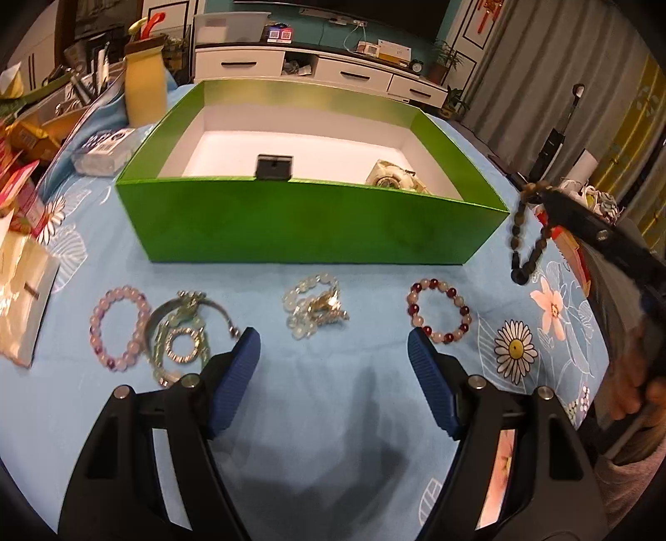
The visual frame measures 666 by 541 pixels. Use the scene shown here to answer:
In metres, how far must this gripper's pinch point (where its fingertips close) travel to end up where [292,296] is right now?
0.05

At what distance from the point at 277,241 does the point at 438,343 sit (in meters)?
0.13

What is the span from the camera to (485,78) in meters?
1.76

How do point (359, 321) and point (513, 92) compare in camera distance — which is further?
point (513, 92)

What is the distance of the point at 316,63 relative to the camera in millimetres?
1379

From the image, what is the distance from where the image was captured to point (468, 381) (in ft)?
0.23

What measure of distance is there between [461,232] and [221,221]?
0.558 ft

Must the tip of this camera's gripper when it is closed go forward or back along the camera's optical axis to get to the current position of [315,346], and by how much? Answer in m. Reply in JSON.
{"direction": "forward", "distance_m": 0.020}

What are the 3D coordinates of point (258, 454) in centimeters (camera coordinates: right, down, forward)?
(-4.0, 10.2, 10.4)

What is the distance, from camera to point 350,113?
28.0cm

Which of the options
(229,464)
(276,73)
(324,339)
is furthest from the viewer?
(276,73)

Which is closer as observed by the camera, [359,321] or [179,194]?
[179,194]

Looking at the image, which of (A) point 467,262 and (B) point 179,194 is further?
(A) point 467,262

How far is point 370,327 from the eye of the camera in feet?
0.55

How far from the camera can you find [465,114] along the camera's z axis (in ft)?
7.11

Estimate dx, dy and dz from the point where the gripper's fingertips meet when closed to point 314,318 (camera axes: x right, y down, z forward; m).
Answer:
(-0.011, 0.000, 0.027)

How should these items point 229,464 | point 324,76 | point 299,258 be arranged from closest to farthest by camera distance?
point 229,464 < point 299,258 < point 324,76

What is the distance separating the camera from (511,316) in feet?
0.67

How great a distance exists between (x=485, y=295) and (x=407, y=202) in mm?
139

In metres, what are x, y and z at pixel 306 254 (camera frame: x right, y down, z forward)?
(-0.018, -0.006, 0.175)

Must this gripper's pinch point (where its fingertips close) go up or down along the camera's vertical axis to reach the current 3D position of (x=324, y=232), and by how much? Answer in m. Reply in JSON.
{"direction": "up", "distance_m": 0.054}

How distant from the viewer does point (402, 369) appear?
15.3cm

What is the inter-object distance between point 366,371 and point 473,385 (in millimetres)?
87

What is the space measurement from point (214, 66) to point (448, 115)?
2.17 meters

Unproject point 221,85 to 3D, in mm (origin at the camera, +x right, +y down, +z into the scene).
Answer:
(-126, -203, 218)

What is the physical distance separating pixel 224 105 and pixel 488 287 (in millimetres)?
353

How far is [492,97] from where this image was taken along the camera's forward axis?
177.6cm
